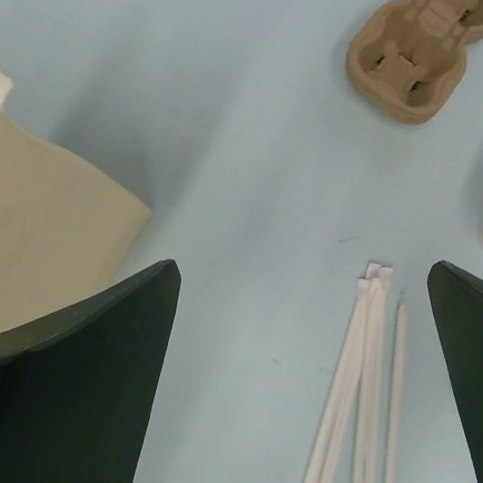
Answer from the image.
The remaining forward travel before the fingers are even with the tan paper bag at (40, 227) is 0.060 m.
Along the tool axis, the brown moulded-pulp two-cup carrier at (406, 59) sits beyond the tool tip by 0.338 m.
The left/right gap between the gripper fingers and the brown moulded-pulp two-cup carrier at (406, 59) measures 0.107 m to the right.
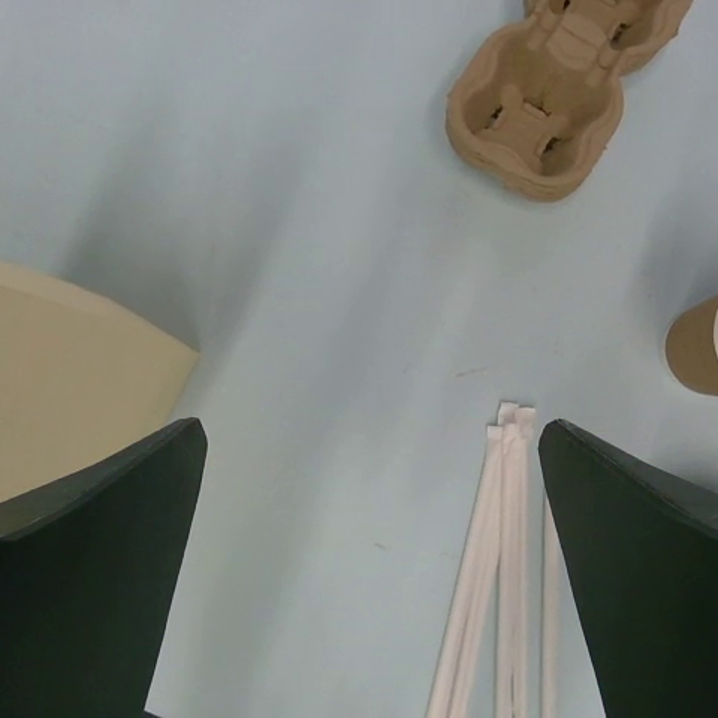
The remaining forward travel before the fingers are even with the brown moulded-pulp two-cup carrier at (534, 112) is 0.326 m.
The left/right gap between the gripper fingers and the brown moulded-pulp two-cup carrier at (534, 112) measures 0.116 m to the right.
